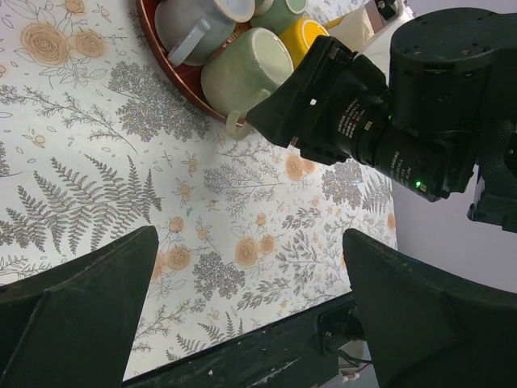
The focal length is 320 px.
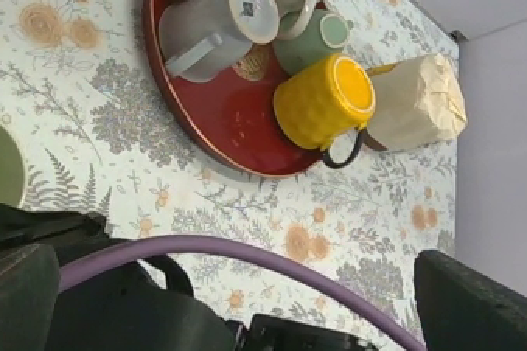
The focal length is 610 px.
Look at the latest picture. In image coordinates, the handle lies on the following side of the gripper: left.
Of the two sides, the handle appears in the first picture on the left.
